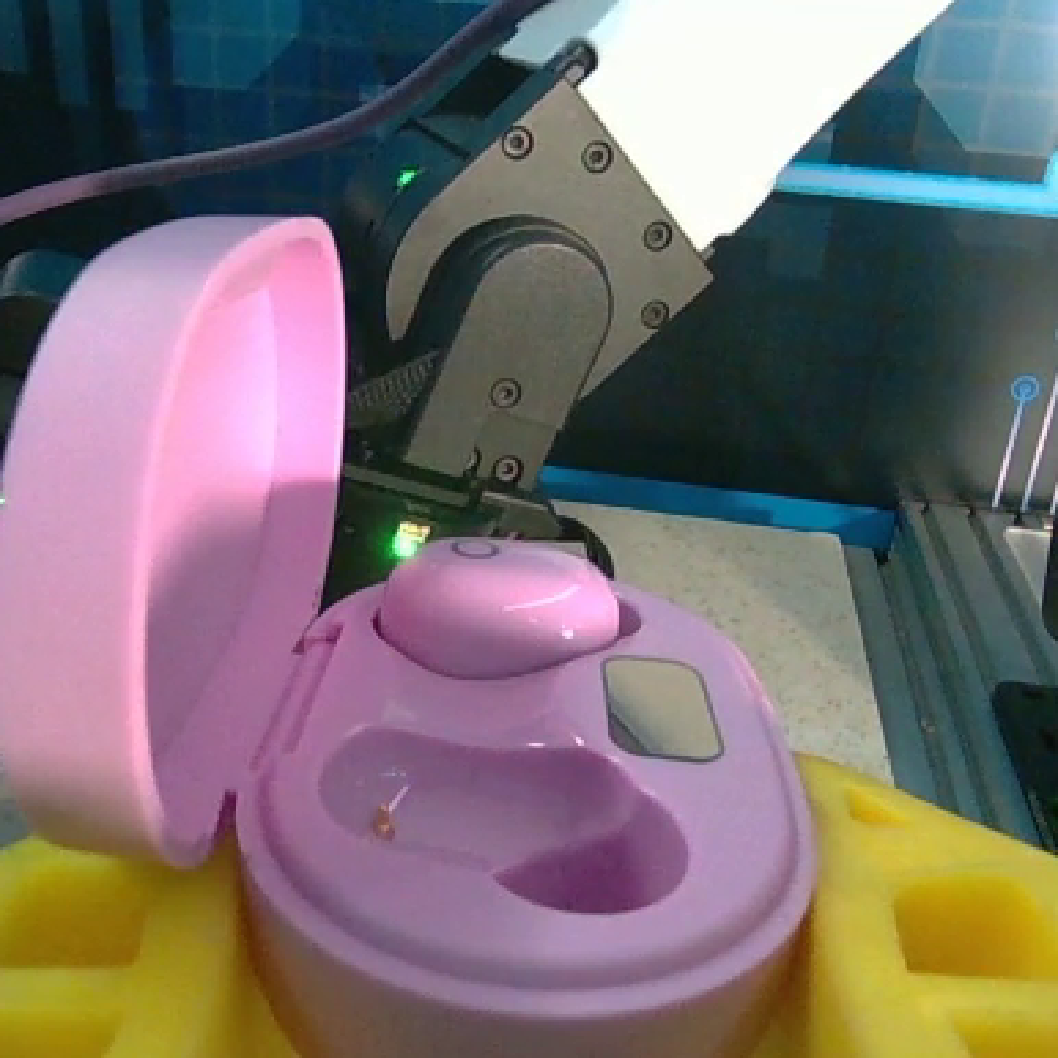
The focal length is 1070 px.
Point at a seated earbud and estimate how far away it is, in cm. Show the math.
Pixel: (489, 604)
Edges: (379, 609), (618, 609)
Apparent span = 618 − 379 = 239 px
Physical span ≈ 2.1 cm
Depth = focal length × physical span / apparent span = 1070 × 2.1 / 239 = 9.4 cm
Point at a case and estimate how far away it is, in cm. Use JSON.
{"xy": [538, 933], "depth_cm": 6.4}
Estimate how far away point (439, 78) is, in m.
0.257
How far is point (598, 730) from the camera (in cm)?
8.0
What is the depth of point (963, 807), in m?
0.454
